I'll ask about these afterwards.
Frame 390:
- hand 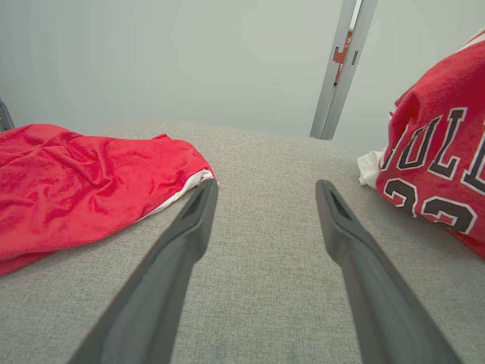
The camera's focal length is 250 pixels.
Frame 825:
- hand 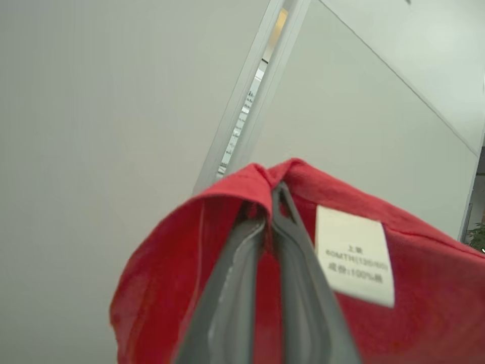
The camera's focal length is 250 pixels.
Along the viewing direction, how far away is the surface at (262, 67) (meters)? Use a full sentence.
The surface at (262, 67) sits 0.484 m from the camera.

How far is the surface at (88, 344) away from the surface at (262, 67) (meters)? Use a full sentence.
The Euclidean distance from the surface at (88, 344) to the surface at (262, 67) measures 0.574 m.

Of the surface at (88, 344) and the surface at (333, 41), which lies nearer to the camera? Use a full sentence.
Checking the surface at (88, 344) against the surface at (333, 41), the one with less depth is the surface at (88, 344).

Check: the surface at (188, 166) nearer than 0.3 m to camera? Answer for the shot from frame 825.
No.

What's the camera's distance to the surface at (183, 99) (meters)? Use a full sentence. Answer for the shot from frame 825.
The surface at (183, 99) sits 0.436 m from the camera.

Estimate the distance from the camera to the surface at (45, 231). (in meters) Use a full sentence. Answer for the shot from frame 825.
The z-distance from the camera to the surface at (45, 231) is 0.375 m.

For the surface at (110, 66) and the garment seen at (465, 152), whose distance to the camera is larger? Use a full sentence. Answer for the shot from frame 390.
Between the surface at (110, 66) and the garment seen at (465, 152), the greater distance from the camera belongs to the surface at (110, 66).

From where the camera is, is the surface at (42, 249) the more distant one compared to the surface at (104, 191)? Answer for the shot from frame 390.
No.

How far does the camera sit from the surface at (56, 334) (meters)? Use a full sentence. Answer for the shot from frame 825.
The estimated depth of the surface at (56, 334) from the camera is 0.389 m.

